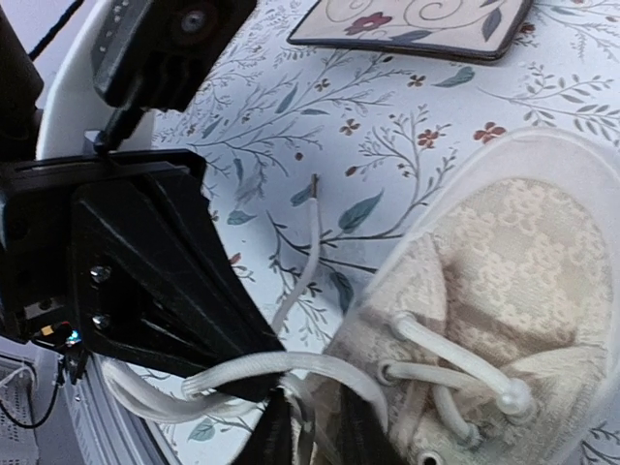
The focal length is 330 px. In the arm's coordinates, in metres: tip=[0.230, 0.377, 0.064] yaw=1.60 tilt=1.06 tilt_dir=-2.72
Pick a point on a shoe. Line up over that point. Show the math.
Shoe: at (482, 326)
Going straight down, the gripper lands at: (315, 399)
Error right in the image ≈ 0.050 m
Error up in the image ≈ 0.019 m
Image right, in the arm's axes = (cos(yaw), sin(yaw)) = (cos(1.60), sin(1.60)) = (-0.029, 1.000)
Image up, in the arm's axes = (-sin(yaw), cos(yaw)) = (-1.000, -0.029)
Move = error right · image right + error up · image up = 0.050 · (-0.029, 1.000) + 0.019 · (-1.000, -0.029) = (-0.020, 0.049) m
Target = tip + move = (0.230, 0.377) + (-0.020, 0.049) = (0.210, 0.426) m
Distance to move = √((-0.020)² + 0.049²) = 0.053 m
Lined up before the move (within 0.02 m)? 0.053 ≥ 0.02, so no
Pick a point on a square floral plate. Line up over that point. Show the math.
Square floral plate: at (466, 29)
Going straight down, the gripper lands at: (315, 399)
Error right in the image ≈ 0.094 m
Error up in the image ≈ 0.193 m
Image right, in the arm's axes = (cos(yaw), sin(yaw)) = (cos(1.60), sin(1.60)) = (-0.029, 1.000)
Image up, in the arm's axes = (-sin(yaw), cos(yaw)) = (-1.000, -0.029)
Move = error right · image right + error up · image up = 0.094 · (-0.029, 1.000) + 0.193 · (-1.000, -0.029) = (-0.196, 0.088) m
Target = tip + move = (0.230, 0.377) + (-0.196, 0.088) = (0.034, 0.465) m
Distance to move = √((-0.196)² + 0.088²) = 0.215 m
Lined up before the move (within 0.02 m)? 0.215 ≥ 0.02, so no
